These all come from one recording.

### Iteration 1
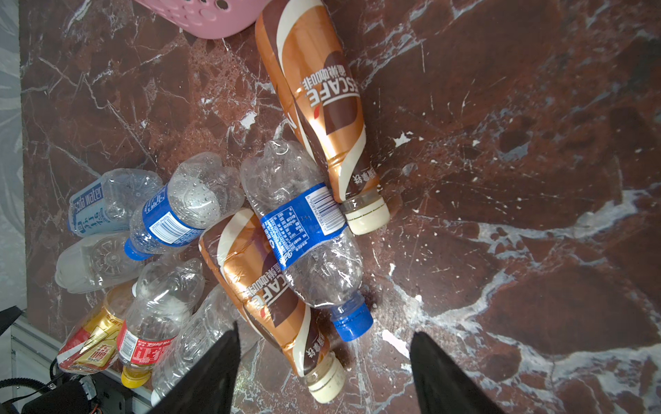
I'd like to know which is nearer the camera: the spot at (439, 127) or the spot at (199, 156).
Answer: the spot at (439, 127)

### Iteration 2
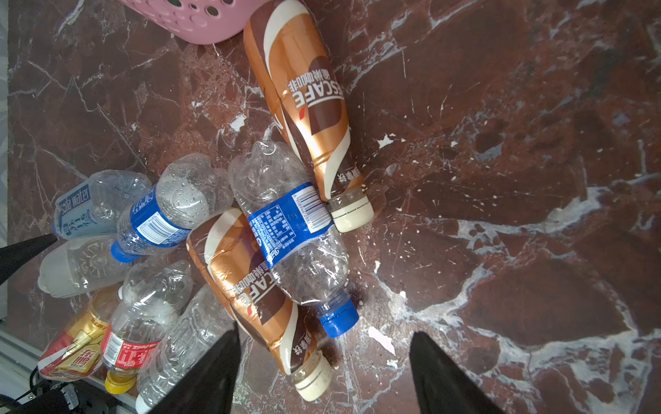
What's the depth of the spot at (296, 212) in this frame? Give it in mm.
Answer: 182 millimetres
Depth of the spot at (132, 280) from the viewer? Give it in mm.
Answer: 224 millimetres
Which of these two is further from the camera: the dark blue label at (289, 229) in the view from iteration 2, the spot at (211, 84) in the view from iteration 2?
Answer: the spot at (211, 84) in the view from iteration 2
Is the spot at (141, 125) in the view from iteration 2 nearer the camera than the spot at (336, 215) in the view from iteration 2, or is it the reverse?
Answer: the spot at (336, 215) in the view from iteration 2

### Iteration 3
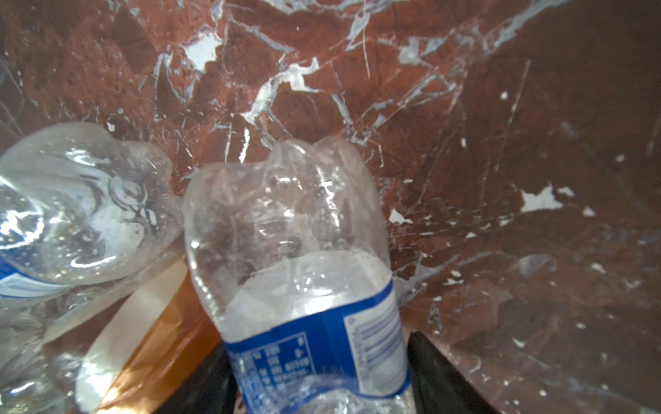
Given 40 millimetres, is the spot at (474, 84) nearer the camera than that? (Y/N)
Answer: N
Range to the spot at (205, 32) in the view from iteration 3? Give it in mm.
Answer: 111 millimetres
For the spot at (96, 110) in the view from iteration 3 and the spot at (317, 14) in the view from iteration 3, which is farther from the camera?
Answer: the spot at (96, 110) in the view from iteration 3
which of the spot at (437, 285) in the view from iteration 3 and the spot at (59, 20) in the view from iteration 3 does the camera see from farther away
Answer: the spot at (59, 20) in the view from iteration 3
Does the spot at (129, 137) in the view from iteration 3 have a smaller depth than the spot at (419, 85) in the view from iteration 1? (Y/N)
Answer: Y
